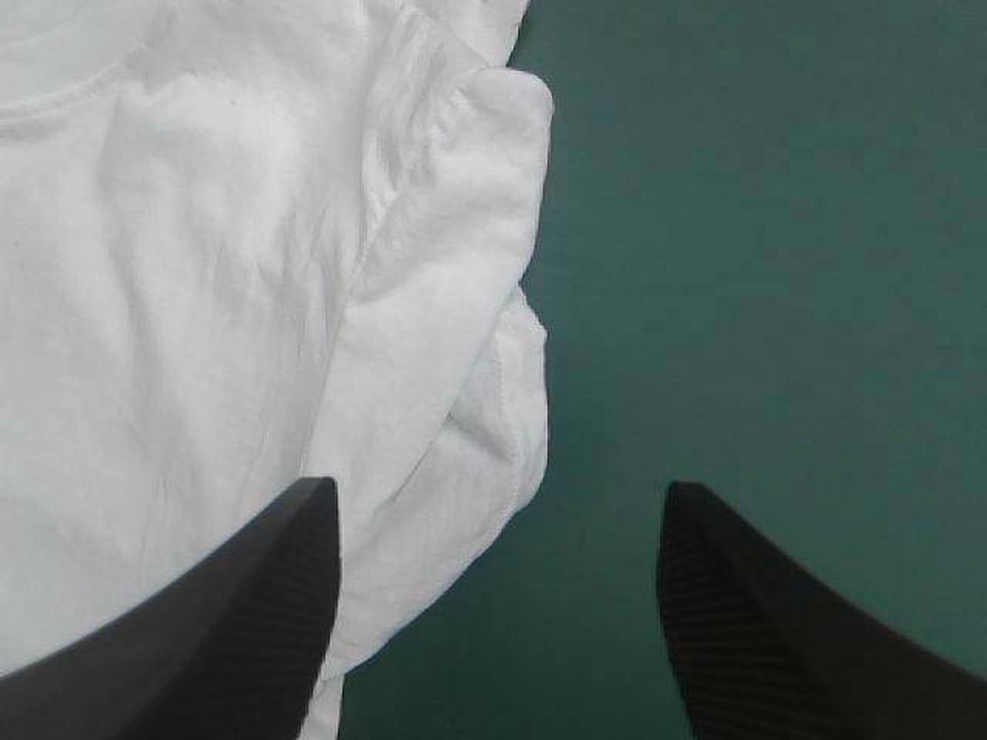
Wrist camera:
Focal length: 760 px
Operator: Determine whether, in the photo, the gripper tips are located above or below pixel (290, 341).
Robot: below
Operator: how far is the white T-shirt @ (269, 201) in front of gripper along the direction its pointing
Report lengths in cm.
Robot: 16.0 cm
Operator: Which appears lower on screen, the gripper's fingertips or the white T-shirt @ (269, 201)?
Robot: the gripper's fingertips
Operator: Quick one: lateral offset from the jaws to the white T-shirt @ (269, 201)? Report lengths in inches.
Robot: left 3.1 in
